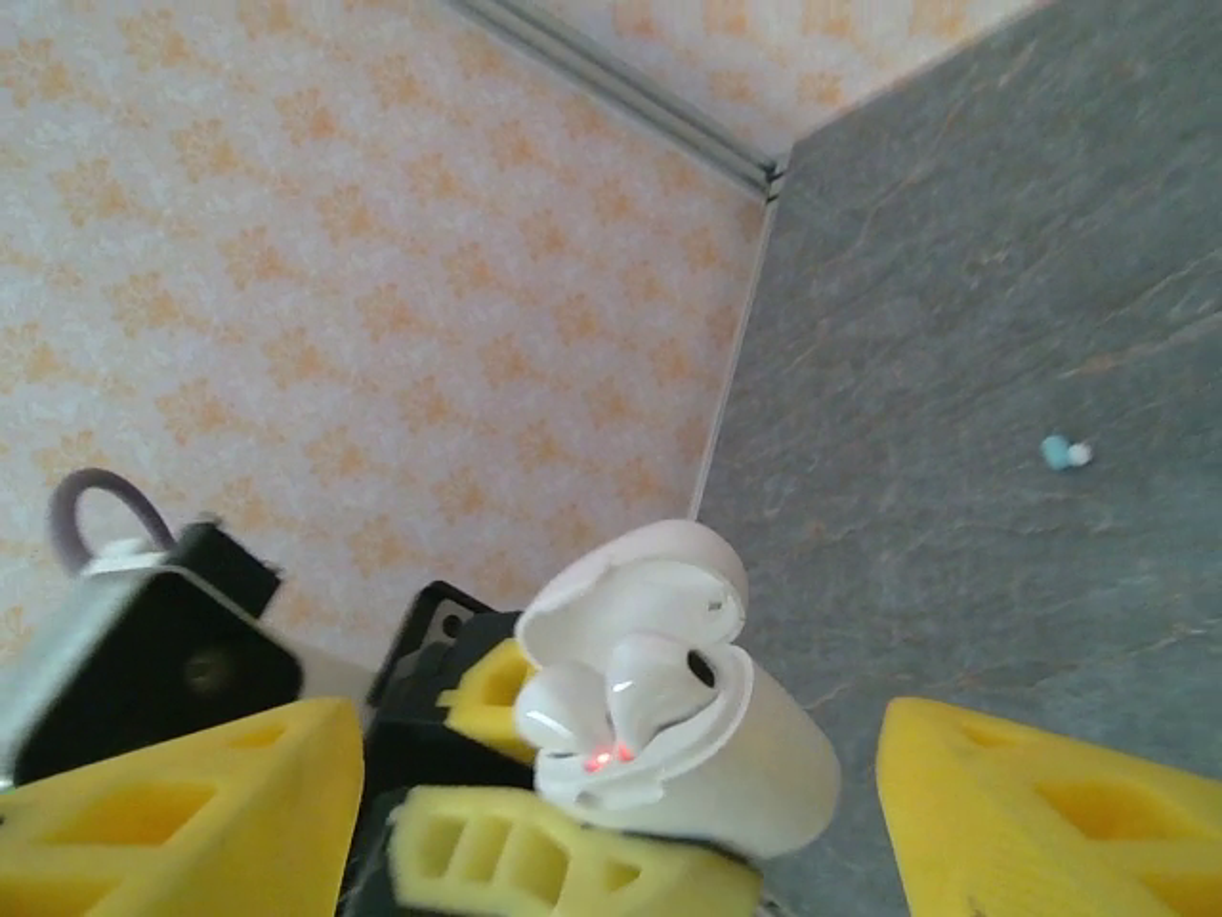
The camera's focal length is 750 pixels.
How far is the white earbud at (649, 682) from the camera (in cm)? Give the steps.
Real size ≈ 1.4 cm
Endpoints: (609, 711), (695, 651)
Size in the image = sqrt((695 - 609)^2 + (711 - 651)^2) = 105 px
Depth = focal length * real size / size in the image = 750 * 1.4 / 105 = 10.0 cm
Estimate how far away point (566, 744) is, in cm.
10.9
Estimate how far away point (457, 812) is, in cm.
12.9
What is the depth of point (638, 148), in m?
0.841
